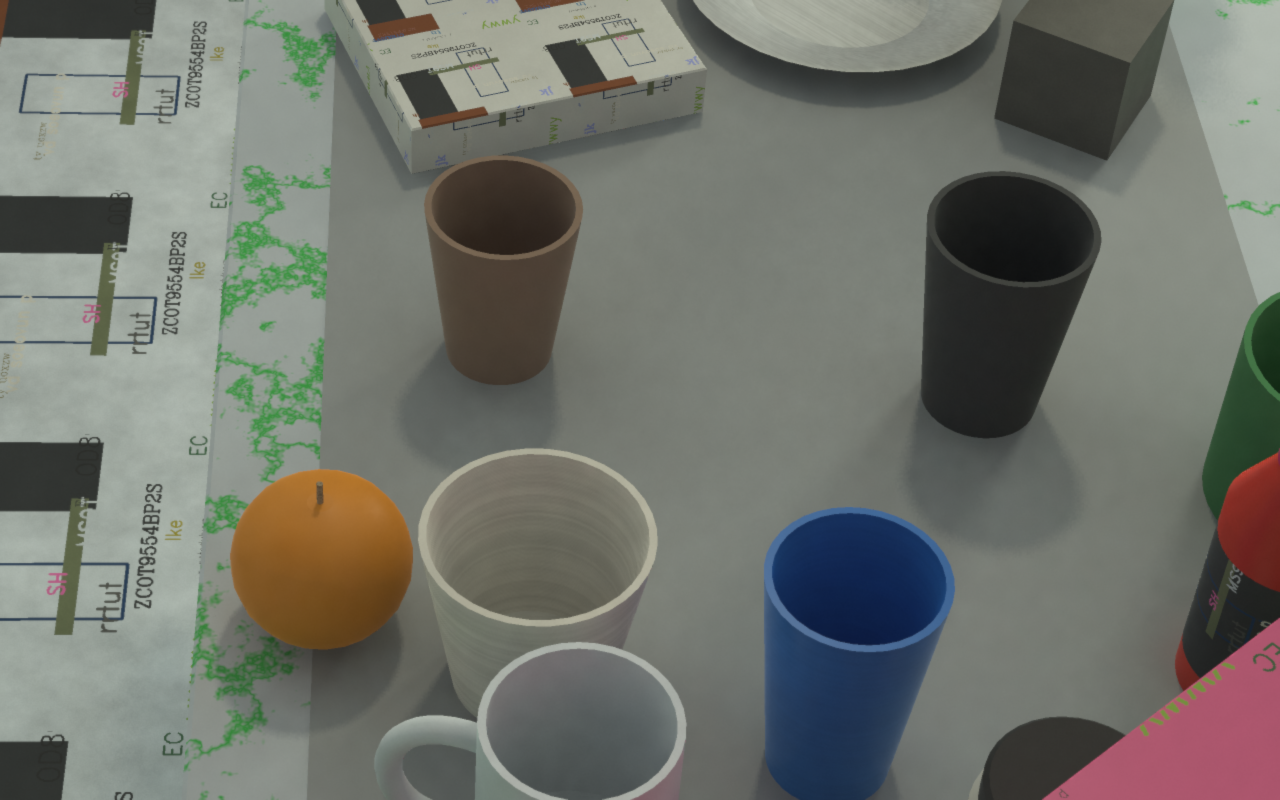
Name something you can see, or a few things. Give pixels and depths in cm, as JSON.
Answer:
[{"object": "block", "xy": [1082, 69], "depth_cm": 127.1}]

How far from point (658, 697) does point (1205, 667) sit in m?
0.235

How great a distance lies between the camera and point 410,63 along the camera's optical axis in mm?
1274

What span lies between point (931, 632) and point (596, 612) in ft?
0.397

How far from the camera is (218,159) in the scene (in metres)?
2.259

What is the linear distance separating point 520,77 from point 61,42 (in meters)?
1.186

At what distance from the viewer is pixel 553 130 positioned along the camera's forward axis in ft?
4.180

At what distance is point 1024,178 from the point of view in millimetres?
1131

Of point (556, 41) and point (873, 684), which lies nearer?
point (873, 684)

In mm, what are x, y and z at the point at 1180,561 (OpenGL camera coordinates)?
(224, -67, -1115)

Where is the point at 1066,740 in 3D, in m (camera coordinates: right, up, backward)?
(0.146, -0.117, -0.923)

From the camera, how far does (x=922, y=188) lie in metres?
1.274

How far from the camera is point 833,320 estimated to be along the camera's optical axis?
120.6 cm

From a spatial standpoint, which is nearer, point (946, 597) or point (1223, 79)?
point (946, 597)

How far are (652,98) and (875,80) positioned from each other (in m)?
0.120

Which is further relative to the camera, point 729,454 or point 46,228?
point 46,228

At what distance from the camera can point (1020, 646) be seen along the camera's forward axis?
3.535 feet

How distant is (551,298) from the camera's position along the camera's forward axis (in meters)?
1.133
